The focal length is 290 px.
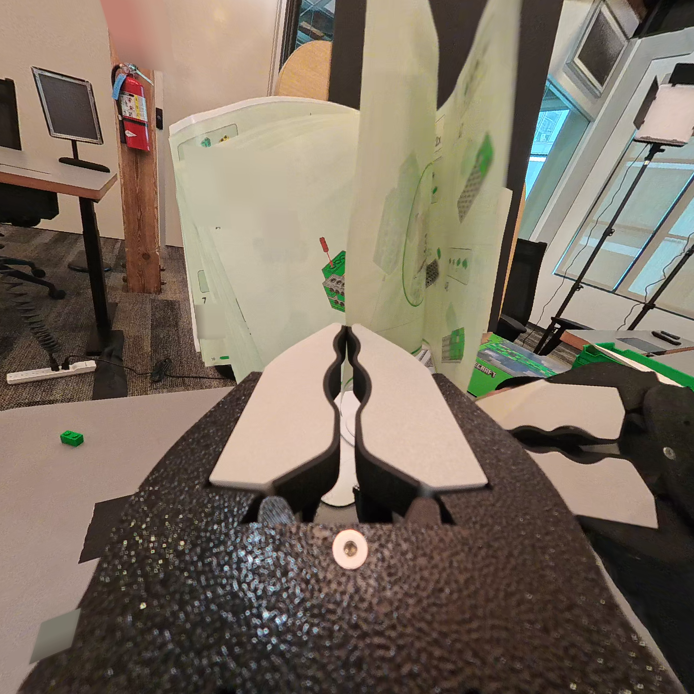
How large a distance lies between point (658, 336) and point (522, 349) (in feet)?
3.818

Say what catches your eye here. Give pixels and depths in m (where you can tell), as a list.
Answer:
- single green brick (71, 438): 0.283 m
- instruction booklet (270, 210)
- grey table (45, 507): 0.237 m
- green bin (608, 356)
- green set box (503, 362): 0.577 m

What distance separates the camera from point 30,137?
229.5 cm

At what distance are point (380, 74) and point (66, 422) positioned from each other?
0.409 m

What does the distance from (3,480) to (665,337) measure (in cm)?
199.3

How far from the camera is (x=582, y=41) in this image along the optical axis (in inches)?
104.57

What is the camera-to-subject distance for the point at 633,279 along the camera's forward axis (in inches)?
132.73

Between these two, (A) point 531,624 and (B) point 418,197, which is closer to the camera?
(A) point 531,624

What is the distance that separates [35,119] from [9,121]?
1213 mm

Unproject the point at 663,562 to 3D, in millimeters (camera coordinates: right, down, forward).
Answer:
(131, 89, 121)

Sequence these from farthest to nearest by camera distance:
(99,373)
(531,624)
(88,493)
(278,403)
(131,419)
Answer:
(99,373) > (131,419) > (88,493) > (278,403) > (531,624)

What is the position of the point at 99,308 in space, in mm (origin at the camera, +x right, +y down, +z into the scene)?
(-1250, -194, 1471)

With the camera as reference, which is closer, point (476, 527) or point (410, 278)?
point (476, 527)

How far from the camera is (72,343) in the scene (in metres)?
1.401

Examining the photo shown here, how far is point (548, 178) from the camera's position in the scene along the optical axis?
146.00 inches

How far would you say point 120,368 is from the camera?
1349 millimetres

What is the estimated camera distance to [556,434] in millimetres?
133

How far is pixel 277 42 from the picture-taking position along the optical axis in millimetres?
2722
